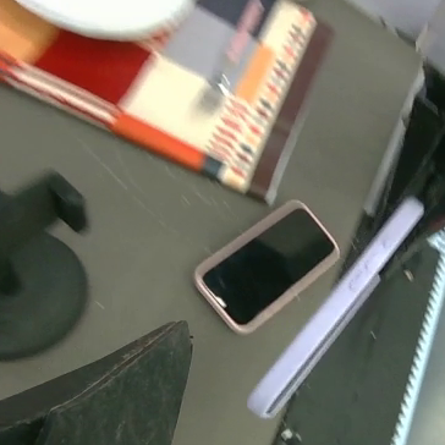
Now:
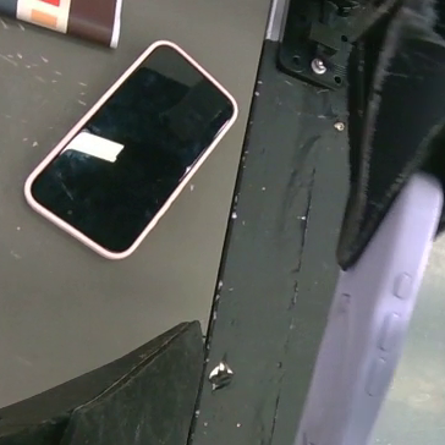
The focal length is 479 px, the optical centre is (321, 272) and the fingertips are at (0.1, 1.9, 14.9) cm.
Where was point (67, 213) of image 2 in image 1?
[218, 295]
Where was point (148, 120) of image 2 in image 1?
[277, 247]
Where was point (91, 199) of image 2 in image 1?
[233, 288]
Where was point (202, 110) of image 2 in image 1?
[312, 247]
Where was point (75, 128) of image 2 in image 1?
[236, 247]
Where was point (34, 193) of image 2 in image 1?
[202, 280]
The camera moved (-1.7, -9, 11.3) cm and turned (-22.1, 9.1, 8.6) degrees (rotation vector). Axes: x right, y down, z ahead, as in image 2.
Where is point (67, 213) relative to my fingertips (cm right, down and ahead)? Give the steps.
Match in image 1: (218, 295)
Lens distortion: small
With the camera's turn undone = (218, 295) rotated by (22.1, -9.1, -8.6) degrees = (117, 124)
Parallax in y = 124 - 213 = -89 px
Pixels from centre = 124 - 272 = -148 px
Depth = (focal length · move down - pixels from centre · move ahead) / parallax = (479 · (-9) - (-148) · 11.3) / (-89) = (-4311 - (-1672.4)) / (-89) = -2638.6 / (-89) = 29.6 cm
Right of the camera ≈ -15.8 cm
Down from the camera ≈ -3.7 cm
From the fingertips = (right, down, depth) - fingertips = (-15.8, -3.7, 29.6) - (0.1, 1.9, 14.9) = (-15.9, -5.6, 14.7) cm
Would closing now pinch that exact spot? no
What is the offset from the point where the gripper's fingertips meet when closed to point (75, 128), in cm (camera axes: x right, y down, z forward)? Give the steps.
Match in image 1: (236, 247)
Lens distortion: small
With the camera's turn undone = (236, 247) rotated by (22.1, -9.1, -8.6) degrees = (122, 64)
Parallax in y = 64 - 128 = -64 px
Pixels from centre = 64 - 272 = -208 px
Depth = (focal length · move down - pixels from centre · move ahead) / parallax = (479 · (-9) - (-208) · 11.3) / (-64) = (-4311 - (-2350.4)) / (-64) = -1960.6 / (-64) = 30.6 cm
Right of the camera ≈ -15.9 cm
Down from the camera ≈ -9.3 cm
From the fingertips = (right, down, depth) - fingertips = (-15.9, -9.3, 30.6) - (0.1, 1.9, 14.9) = (-16.0, -11.2, 15.7) cm
Would closing now pinch that exact spot? no
